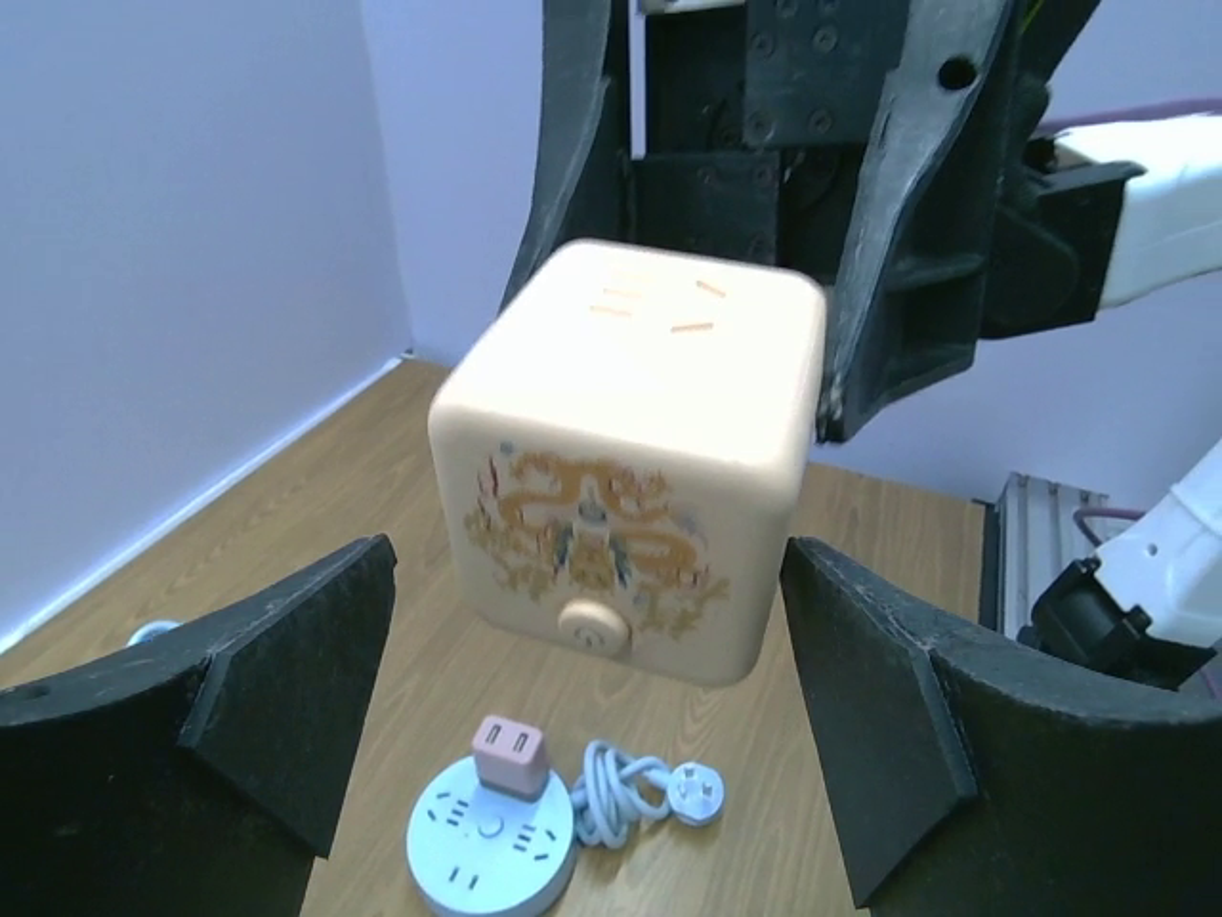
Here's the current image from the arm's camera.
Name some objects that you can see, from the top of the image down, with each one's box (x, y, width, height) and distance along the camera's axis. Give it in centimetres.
- small white object: [428, 241, 399, 445], 10.5 cm
- small white object: [558, 598, 72, 59], 12.7 cm
- pink cube plug: [472, 714, 78, 86], 43.7 cm
- coiled white cable: [571, 739, 153, 109], 45.1 cm
- white round power strip: [405, 757, 172, 160], 43.9 cm
- small white object: [666, 762, 60, 65], 47.4 cm

